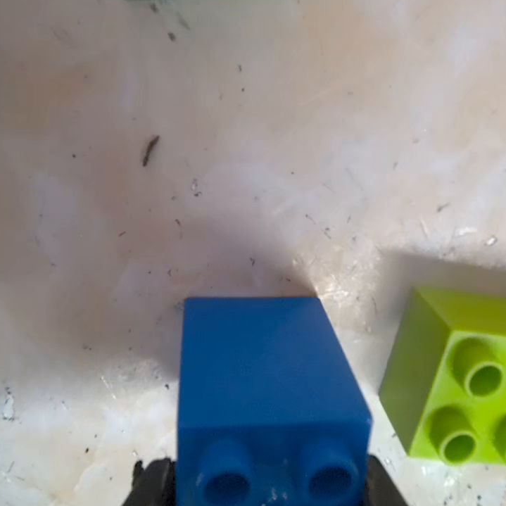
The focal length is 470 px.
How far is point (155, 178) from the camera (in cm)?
9.6
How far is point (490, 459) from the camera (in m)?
0.11
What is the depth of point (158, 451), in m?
0.12
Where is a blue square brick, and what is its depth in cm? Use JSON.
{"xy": [273, 413], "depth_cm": 7.6}
